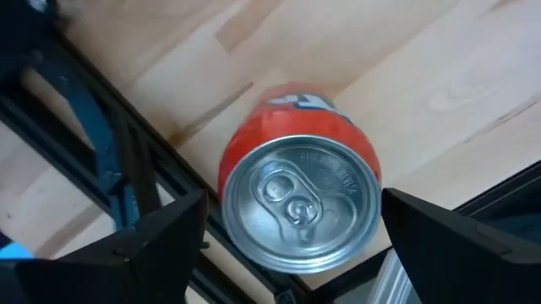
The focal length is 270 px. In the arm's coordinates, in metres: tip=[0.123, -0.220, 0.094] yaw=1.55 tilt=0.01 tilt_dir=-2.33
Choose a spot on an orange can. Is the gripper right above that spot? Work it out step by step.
Orange can: at (297, 198)
Going straight down, the gripper lands at: (297, 202)
Error right in the picture ≈ -0.001 m
Error up in the picture ≈ 0.011 m
Picture right, in the arm's axes = (cos(yaw), sin(yaw)) = (cos(1.55), sin(1.55)) = (0.021, 1.000)
Picture up, in the arm's axes = (-sin(yaw), cos(yaw)) = (-1.000, 0.021)
Move = error right × picture right + error up × picture up = -0.001 × (0.021, 1.000) + 0.011 × (-1.000, 0.021) = (-0.011, -0.001) m
Target = tip + move = (0.123, -0.220) + (-0.011, -0.001) = (0.112, -0.221) m
Distance to move = √((-0.011)² + (-0.001)²) = 0.011 m
Lined up (within 0.02 m)? 0.011 < 0.02, so yes
